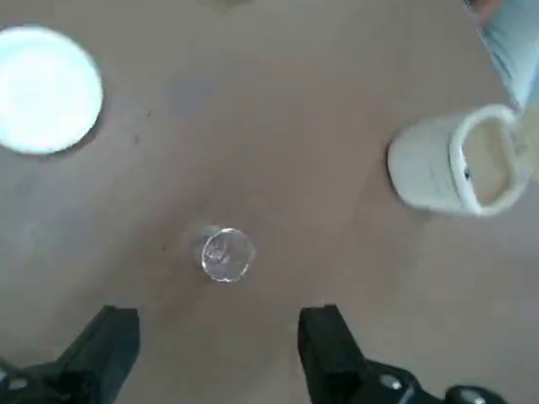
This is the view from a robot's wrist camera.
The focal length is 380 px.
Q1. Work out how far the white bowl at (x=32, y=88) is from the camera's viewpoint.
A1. I'd estimate 15.7 inches.

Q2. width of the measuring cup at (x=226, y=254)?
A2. 3.2 inches

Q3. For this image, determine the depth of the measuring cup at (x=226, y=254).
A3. It's 19.5 inches away.

